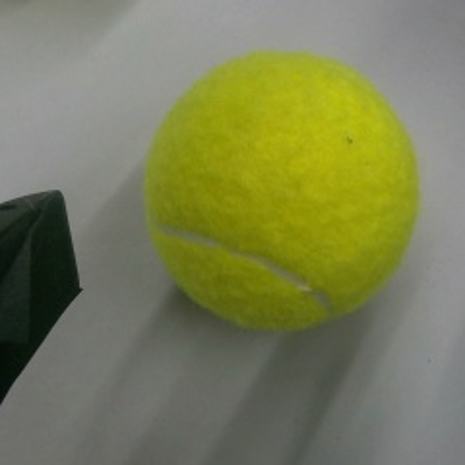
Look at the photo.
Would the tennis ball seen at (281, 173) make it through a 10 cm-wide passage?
yes

